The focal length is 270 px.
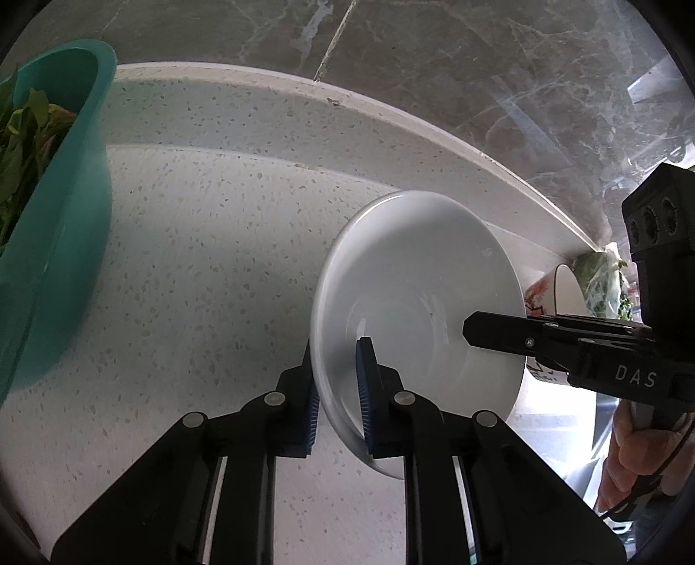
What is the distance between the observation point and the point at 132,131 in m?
0.151

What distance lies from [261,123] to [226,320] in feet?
0.499

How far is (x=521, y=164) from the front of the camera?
240mm

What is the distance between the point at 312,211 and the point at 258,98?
10.3cm

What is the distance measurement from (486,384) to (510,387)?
17 mm

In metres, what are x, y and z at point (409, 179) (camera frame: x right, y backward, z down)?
(0.070, -0.256, -0.106)

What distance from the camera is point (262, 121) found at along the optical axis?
17.8 centimetres

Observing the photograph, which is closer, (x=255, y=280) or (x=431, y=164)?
(x=255, y=280)

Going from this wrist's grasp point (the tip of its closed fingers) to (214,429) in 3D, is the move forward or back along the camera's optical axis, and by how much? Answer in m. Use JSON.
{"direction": "back", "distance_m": 0.063}

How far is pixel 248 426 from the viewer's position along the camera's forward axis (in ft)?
0.213

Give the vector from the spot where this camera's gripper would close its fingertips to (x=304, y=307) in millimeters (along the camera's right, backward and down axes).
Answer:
(-26, -60, -18)

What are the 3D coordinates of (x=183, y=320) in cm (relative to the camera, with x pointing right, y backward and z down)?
(-10.1, -15.0, 2.4)

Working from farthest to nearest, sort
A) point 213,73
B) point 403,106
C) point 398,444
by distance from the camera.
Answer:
point 403,106 → point 213,73 → point 398,444

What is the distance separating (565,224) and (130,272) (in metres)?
0.558

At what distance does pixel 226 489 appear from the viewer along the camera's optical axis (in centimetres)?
4.4

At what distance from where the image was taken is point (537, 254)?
387 millimetres

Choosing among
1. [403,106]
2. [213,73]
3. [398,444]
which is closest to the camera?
[398,444]

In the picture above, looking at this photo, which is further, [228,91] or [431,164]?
[431,164]

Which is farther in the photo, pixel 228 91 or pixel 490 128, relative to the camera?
pixel 490 128

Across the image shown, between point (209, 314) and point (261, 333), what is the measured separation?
3.7 centimetres

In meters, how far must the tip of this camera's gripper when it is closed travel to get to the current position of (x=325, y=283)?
0.050

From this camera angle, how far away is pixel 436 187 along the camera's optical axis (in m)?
0.267

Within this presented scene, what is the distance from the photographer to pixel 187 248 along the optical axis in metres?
0.165

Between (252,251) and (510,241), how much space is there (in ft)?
1.187

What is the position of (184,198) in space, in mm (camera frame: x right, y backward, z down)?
(-119, -174, -64)

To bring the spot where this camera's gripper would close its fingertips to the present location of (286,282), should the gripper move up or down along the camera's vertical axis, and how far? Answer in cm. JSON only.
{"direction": "up", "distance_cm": 3.5}

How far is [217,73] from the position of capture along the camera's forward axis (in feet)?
0.438
